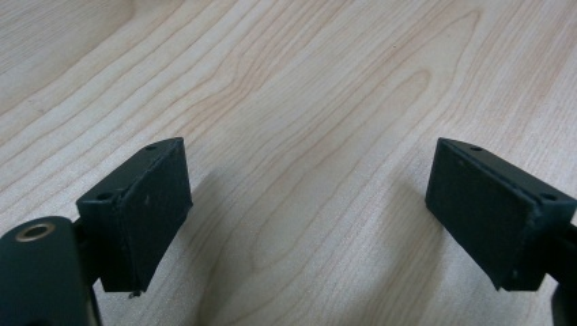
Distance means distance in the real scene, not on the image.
The spot at pixel (501, 65) lies at a distance from the spot at pixel (414, 287) of about 0.103m.
Straight-line distance, the spot at pixel (241, 41) to the spot at pixel (150, 57): 0.040m.
The segment joining the spot at pixel (312, 243) and the spot at pixel (328, 288) has a length of 0.014m.
